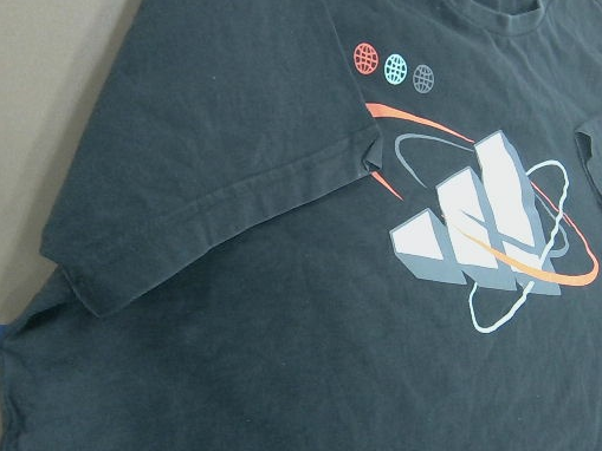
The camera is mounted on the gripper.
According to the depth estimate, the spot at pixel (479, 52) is 0.386 m from the camera.
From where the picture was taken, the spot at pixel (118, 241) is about 0.222 m away.
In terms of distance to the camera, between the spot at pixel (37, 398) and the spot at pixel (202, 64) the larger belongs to the spot at pixel (202, 64).
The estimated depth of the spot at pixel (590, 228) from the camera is 0.441 m.
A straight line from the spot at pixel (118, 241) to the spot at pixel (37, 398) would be 0.067 m long.
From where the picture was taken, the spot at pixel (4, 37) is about 0.225 m away.
